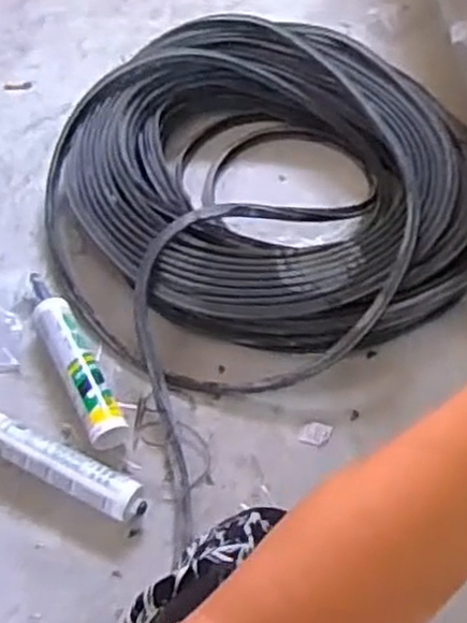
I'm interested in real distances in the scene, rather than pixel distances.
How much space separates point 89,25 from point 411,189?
2.322ft

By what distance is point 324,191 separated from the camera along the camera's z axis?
1.210 metres

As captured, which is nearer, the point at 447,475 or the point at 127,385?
the point at 447,475

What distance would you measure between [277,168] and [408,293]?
13.24 inches

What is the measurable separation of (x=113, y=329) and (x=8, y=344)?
0.484 ft

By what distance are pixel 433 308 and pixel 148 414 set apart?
0.399m

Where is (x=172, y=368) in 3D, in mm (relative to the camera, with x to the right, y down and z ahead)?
(-79, 74, 1017)

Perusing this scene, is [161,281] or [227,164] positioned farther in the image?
[227,164]

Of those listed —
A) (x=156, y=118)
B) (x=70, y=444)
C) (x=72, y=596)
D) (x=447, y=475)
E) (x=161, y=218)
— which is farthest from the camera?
(x=156, y=118)

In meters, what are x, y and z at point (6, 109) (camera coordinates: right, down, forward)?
(-0.372, -0.329, 1.341)

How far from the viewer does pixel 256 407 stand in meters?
1.013

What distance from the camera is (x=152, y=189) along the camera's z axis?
1.142m

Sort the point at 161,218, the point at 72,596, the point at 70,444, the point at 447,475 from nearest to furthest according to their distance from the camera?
the point at 447,475, the point at 72,596, the point at 70,444, the point at 161,218

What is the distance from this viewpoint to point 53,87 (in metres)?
1.362

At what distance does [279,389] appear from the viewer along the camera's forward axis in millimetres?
1024

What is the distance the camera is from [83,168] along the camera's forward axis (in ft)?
3.763

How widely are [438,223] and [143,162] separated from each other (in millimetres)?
429

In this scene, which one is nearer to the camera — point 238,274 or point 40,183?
point 238,274

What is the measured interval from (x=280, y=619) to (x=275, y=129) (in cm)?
104.6

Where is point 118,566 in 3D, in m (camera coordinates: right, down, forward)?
(-0.137, 0.303, 0.915)

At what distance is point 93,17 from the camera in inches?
57.45

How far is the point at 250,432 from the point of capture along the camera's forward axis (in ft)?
3.258

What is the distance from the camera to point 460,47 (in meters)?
1.112
